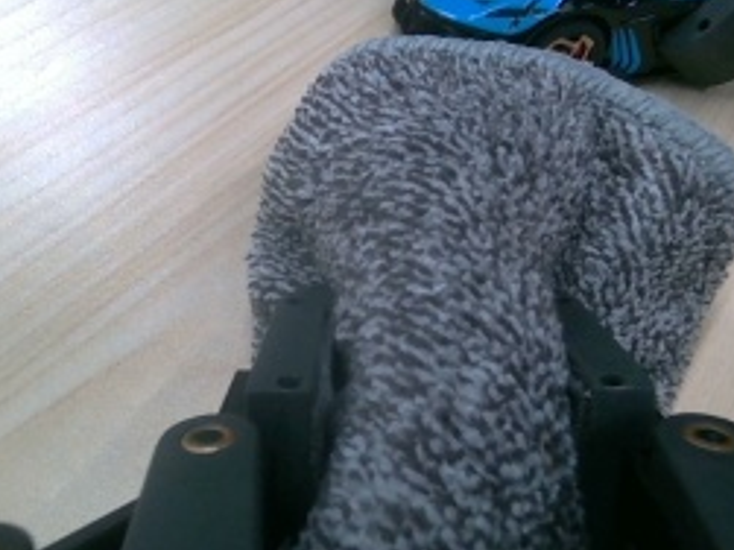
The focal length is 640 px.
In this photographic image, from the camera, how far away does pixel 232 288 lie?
5.23 inches

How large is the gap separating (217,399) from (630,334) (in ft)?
0.239

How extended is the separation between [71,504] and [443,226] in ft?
0.257

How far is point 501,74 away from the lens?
0.098m

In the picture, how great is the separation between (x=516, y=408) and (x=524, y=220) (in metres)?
0.027

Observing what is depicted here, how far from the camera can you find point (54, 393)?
4.60 inches

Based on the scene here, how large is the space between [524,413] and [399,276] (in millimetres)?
23

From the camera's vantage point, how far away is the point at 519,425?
69 mm

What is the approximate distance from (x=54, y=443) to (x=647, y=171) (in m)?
0.108

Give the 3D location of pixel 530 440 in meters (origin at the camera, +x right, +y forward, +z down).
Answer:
(0.018, 0.068, 0.018)

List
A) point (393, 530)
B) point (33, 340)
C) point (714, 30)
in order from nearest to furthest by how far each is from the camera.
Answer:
point (393, 530) → point (33, 340) → point (714, 30)

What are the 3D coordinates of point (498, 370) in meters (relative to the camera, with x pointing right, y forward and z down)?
(0.015, 0.072, 0.011)

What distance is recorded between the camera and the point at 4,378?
11.8cm

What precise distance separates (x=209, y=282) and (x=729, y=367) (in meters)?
0.109

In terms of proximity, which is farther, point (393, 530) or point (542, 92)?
point (542, 92)

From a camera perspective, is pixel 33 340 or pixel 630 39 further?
pixel 630 39

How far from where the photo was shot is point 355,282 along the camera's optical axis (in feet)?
0.274

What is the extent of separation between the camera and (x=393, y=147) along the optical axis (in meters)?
0.091

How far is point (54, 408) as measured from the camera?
4.53 inches

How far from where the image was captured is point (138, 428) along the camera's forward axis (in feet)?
0.375

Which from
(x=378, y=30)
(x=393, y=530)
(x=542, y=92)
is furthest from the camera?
(x=378, y=30)

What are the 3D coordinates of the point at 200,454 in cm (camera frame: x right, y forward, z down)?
(-1.7, 6.6, 1.9)

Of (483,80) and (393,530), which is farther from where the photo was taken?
(483,80)
